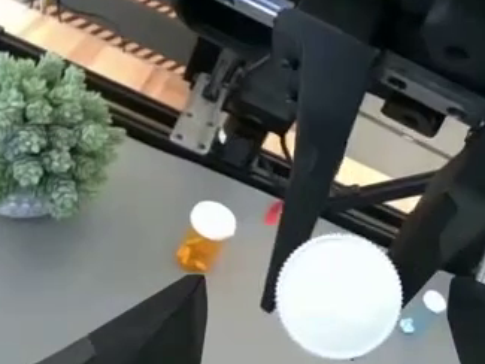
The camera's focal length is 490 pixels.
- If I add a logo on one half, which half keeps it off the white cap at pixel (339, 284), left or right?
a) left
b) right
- a) left
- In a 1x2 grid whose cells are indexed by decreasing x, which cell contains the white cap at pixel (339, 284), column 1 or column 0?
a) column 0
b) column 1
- a) column 0
